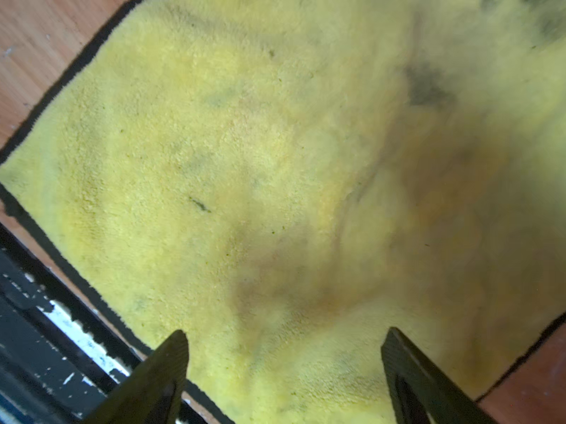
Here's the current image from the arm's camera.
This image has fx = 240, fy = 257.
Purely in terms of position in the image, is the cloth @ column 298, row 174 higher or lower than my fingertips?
In the image, the cloth @ column 298, row 174 appears higher than the fingertips.
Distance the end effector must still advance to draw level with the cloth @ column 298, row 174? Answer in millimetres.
Looks like 61 mm.
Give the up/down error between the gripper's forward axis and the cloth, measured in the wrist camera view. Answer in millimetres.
It's 45 mm up.
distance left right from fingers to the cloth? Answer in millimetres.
Something like 5 mm to the right.
